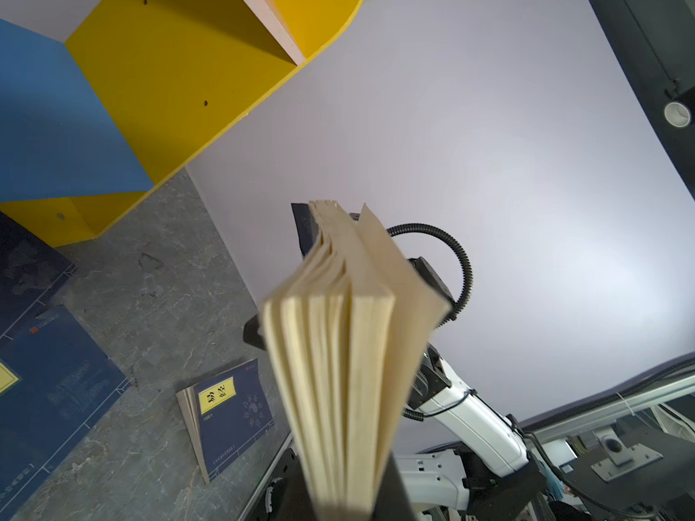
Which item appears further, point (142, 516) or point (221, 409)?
point (221, 409)

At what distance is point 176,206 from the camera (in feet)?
2.193

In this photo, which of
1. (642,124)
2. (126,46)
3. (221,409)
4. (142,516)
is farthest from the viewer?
(642,124)

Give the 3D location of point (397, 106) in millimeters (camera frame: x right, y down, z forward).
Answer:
(117, -336, 722)

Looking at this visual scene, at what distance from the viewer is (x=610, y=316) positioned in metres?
0.698

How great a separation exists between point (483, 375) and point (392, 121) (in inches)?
24.26

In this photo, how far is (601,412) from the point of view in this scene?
0.681 m

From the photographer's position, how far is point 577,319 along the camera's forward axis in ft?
2.342

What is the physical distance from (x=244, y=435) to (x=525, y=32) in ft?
3.095

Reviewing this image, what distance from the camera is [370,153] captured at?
74.4cm

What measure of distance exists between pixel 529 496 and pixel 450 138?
642 millimetres

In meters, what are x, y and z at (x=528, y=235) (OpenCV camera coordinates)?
(0.413, -0.054, 0.714)

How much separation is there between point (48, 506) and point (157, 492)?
0.112 meters

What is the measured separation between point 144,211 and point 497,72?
789 mm

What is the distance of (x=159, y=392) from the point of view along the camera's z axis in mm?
442

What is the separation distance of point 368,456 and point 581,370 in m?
0.875

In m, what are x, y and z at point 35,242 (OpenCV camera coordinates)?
(-0.380, -0.021, 0.362)

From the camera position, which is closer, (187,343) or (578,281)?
(187,343)

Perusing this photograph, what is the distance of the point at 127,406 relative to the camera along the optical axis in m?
0.394

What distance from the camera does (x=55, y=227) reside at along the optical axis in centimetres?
40.4

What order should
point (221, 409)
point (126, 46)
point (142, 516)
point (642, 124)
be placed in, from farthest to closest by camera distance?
point (642, 124), point (221, 409), point (126, 46), point (142, 516)

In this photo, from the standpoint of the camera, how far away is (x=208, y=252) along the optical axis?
69.5 centimetres

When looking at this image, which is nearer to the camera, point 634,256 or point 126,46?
point 126,46
